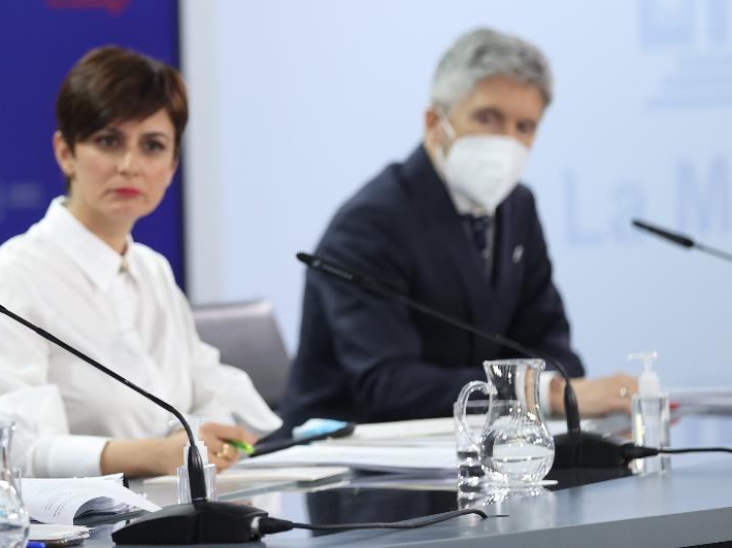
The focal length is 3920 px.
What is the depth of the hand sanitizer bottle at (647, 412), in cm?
456.9
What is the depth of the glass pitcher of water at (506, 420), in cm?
426.7
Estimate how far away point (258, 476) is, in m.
4.475
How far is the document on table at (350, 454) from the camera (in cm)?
453.8
